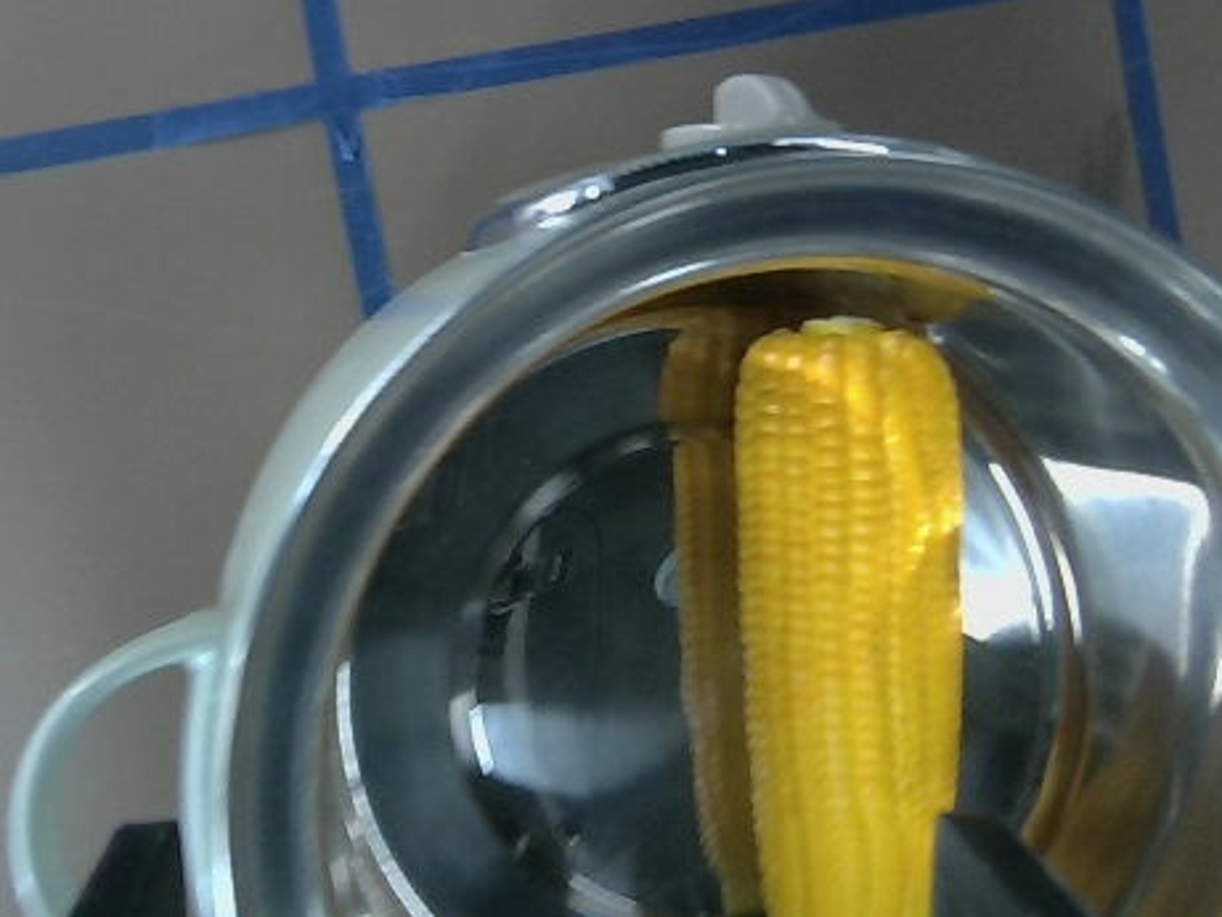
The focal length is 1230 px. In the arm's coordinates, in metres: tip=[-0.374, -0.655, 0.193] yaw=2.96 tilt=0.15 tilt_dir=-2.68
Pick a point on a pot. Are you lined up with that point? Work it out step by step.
Pot: at (436, 791)
Where the gripper would land: (432, 629)
Offset right in the image ≈ 0.001 m
Offset up in the image ≈ -0.042 m
Image right, in the arm's axes = (cos(yaw), sin(yaw)) = (cos(2.96), sin(2.96)) = (-0.984, 0.181)
Image up, in the arm's axes = (-sin(yaw), cos(yaw)) = (-0.181, -0.984)
Move = offset right × image right + offset up × image up = 0.001 × (-0.984, 0.181) + (-0.042) × (-0.181, -0.984) = (0.007, 0.042) m
Target = tip + move = (-0.374, -0.655) + (0.007, 0.042) = (-0.367, -0.613) m
Length of the move = √(0.007² + 0.042²) = 0.043 m
Lined up (within 0.02 m)? 0.043 ≥ 0.02, so no
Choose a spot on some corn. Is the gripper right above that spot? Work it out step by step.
Corn: at (849, 446)
Where the gripper would land: (432, 629)
Offset right in the image ≈ 0.086 m
Offset up in the image ≈ 0.045 m
Image right, in the arm's axes = (cos(yaw), sin(yaw)) = (cos(2.96), sin(2.96)) = (-0.984, 0.181)
Image up, in the arm's axes = (-sin(yaw), cos(yaw)) = (-0.181, -0.984)
Move = offset right × image right + offset up × image up = 0.086 × (-0.984, 0.181) + 0.045 × (-0.181, -0.984) = (-0.093, -0.029) m
Target = tip + move = (-0.374, -0.655) + (-0.093, -0.029) = (-0.467, -0.684) m
Length of the move = √((-0.093)² + (-0.029)²) = 0.097 m
Lined up (within 0.02 m)? 0.097 ≥ 0.02, so no
